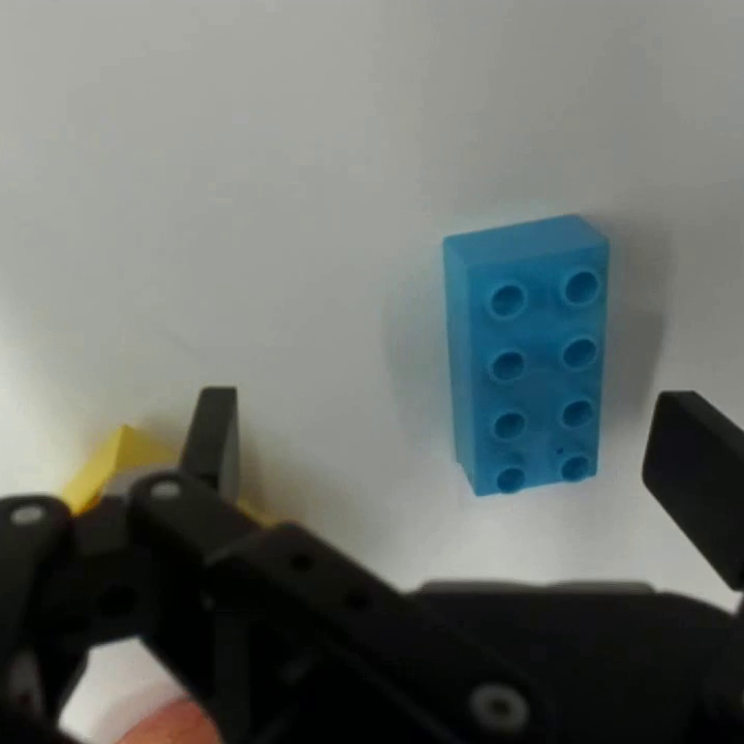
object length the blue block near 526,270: 6.9 cm
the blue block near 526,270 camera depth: 17.6 cm
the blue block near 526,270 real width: 3.6 cm
